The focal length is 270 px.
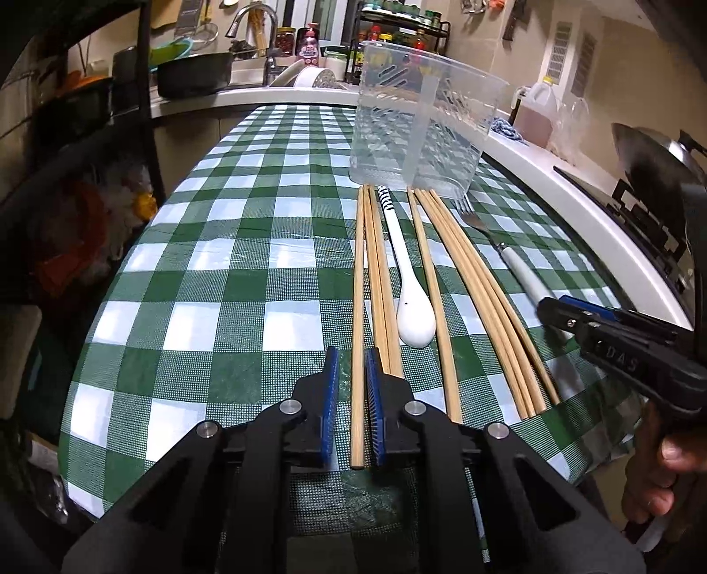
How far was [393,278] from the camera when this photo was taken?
176 mm

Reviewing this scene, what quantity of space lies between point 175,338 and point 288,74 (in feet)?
3.016

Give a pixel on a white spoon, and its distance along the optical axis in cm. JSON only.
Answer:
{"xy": [408, 282], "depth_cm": 16.1}

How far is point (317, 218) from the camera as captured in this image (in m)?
0.212

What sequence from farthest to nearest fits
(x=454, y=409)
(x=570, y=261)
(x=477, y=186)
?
(x=477, y=186) > (x=570, y=261) > (x=454, y=409)

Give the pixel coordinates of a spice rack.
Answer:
(398, 22)

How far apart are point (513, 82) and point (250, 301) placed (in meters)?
1.057

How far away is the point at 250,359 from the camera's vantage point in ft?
0.402

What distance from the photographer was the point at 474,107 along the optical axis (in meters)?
0.212

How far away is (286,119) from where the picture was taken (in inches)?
18.61

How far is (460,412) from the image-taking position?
111 millimetres

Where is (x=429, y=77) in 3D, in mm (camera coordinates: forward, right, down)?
(188, 69, -192)

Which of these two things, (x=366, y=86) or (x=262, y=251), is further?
(x=366, y=86)

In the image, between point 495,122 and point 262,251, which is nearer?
point 262,251

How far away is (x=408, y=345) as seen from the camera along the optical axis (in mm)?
141

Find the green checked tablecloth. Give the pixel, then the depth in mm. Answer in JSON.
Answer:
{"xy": [248, 264], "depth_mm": 166}

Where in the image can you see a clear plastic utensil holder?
(420, 128)

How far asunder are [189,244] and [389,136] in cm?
20.5

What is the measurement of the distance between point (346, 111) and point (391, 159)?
0.450m

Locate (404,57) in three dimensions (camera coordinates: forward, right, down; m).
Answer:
(0.172, 0.044, -0.202)

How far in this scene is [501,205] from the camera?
301 millimetres
